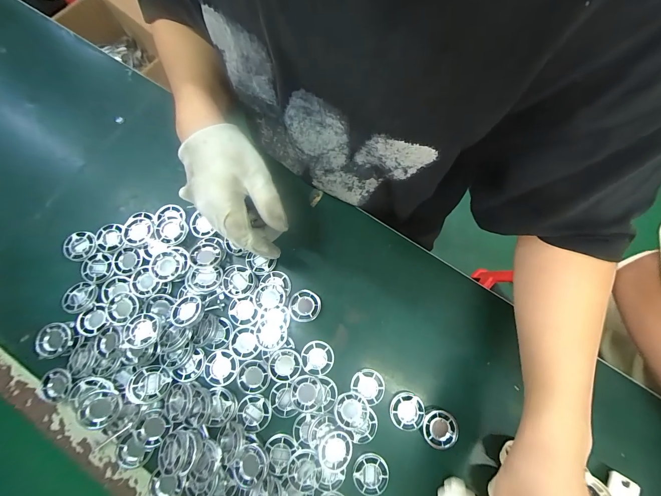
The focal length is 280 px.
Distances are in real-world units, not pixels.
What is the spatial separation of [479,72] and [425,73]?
1.25 inches

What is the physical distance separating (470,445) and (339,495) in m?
0.160

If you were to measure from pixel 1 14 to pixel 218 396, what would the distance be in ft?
2.606

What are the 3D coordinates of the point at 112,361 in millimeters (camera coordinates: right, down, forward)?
(-250, 130, 323)

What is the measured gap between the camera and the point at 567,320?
10.73 inches

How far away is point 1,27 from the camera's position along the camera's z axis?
0.493 metres

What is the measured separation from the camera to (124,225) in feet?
1.180

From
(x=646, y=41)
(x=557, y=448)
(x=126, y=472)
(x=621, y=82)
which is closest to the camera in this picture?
(x=646, y=41)

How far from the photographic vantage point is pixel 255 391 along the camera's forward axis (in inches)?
12.86

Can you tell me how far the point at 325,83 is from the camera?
0.755ft

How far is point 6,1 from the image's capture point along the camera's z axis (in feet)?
1.823

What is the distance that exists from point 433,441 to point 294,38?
415 millimetres

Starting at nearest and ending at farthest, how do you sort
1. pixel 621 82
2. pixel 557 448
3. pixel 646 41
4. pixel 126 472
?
pixel 646 41 → pixel 621 82 → pixel 557 448 → pixel 126 472

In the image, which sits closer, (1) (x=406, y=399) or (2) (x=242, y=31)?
(2) (x=242, y=31)

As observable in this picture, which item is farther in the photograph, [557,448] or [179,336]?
[179,336]

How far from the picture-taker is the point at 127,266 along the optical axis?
35.6cm

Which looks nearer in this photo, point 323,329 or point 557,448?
point 557,448

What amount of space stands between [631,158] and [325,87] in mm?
235

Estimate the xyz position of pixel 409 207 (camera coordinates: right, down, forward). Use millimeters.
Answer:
(106, -54, 380)

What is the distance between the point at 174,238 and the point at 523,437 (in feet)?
1.374

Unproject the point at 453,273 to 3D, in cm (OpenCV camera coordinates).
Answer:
(15.7, 3.3, 36.1)

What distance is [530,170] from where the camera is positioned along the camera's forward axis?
0.770 feet

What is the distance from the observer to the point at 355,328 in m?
0.352
